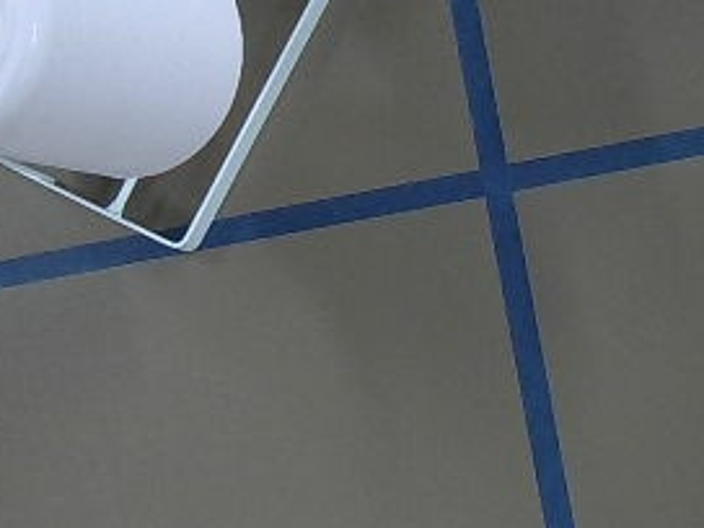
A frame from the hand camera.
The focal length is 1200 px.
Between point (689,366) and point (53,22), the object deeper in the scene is point (689,366).
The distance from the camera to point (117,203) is 44.2cm.
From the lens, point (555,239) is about 42.1cm away.
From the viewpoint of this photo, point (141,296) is 44.6cm away.
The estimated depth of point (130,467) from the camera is 44.0cm.
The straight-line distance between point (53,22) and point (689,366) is 23.8cm.
